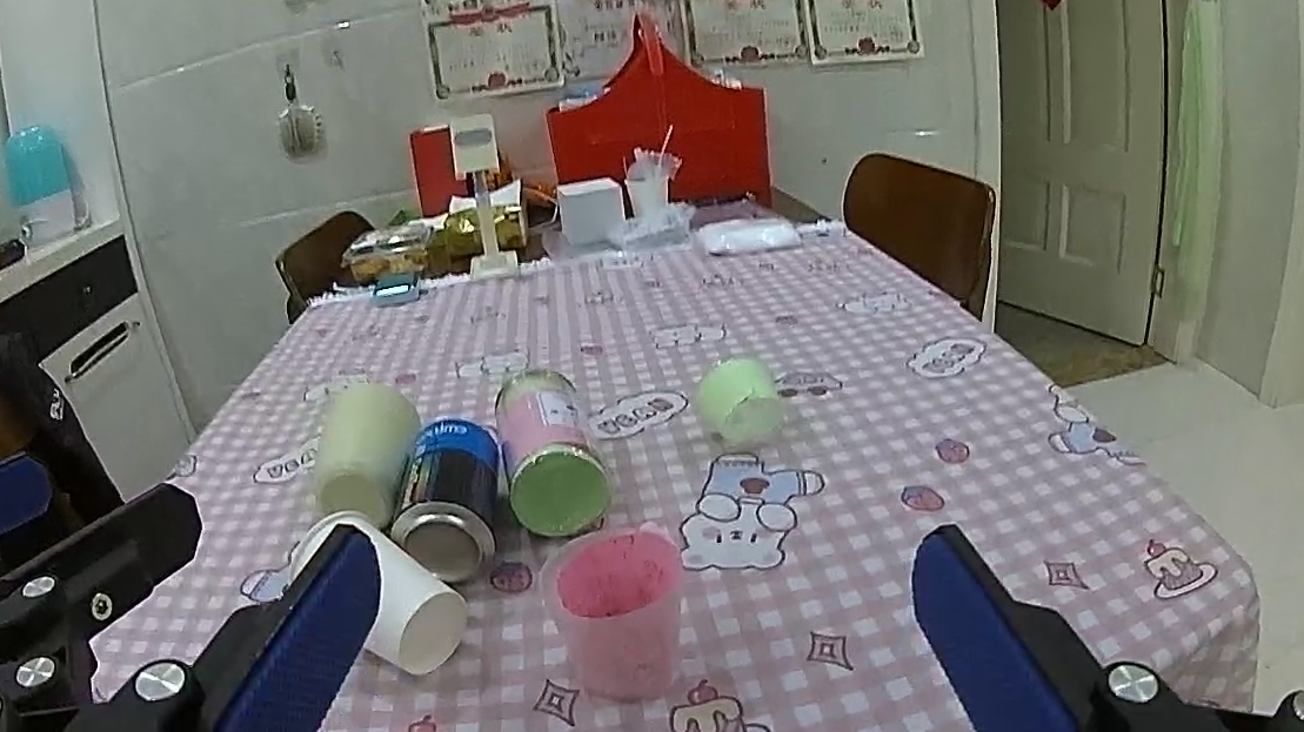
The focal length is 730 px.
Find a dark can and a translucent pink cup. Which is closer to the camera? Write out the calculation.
Dark can: at (446, 496), depth ≈ 41.7 cm
Translucent pink cup: at (616, 586), depth ≈ 35.1 cm
Depths: 35.1 < 41.7
Answer: translucent pink cup
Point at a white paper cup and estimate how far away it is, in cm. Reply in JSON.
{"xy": [420, 624], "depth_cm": 34.6}
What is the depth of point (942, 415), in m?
0.556
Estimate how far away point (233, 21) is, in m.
1.320
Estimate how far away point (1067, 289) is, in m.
2.325
